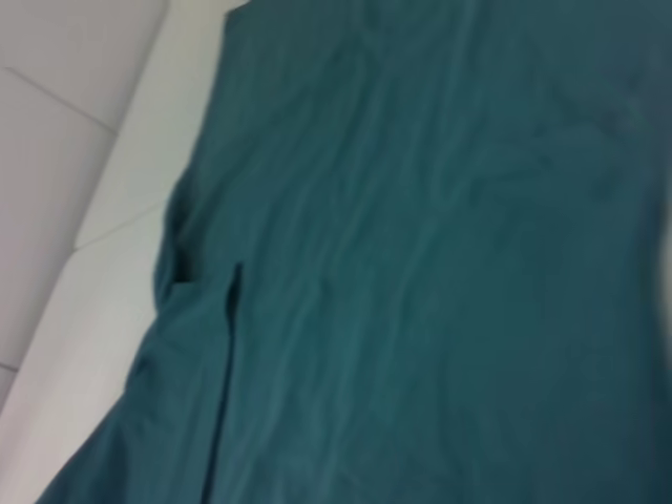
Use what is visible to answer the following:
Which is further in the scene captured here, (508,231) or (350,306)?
(350,306)

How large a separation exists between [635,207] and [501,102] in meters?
0.12

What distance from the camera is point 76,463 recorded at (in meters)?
0.49

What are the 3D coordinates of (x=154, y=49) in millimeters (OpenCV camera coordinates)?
(-309, -339, 1060)

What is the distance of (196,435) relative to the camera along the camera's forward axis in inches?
17.04

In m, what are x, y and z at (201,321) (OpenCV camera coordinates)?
(-0.110, 0.053, 0.500)

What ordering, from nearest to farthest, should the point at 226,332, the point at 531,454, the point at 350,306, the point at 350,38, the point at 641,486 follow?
the point at 641,486, the point at 531,454, the point at 350,306, the point at 226,332, the point at 350,38

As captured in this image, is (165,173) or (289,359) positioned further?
(165,173)

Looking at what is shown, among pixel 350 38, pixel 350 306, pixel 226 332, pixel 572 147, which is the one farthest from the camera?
pixel 350 38

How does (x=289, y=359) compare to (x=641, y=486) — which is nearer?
(x=641, y=486)

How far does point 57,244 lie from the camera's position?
37.05 inches

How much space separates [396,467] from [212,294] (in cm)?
25.4

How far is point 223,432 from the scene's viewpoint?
414 millimetres

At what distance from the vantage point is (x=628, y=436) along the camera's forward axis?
22.9 cm

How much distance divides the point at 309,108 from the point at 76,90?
604mm

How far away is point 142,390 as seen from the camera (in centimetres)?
50.9

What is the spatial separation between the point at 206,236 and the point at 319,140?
0.484ft

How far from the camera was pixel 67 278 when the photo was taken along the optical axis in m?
0.86

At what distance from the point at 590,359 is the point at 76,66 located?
37.66 inches

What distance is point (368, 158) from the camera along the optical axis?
43.9cm

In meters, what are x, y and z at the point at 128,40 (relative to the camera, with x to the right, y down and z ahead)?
(-0.351, -0.354, 1.058)

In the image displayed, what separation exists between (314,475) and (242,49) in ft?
1.74

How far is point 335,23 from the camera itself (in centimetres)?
57.1
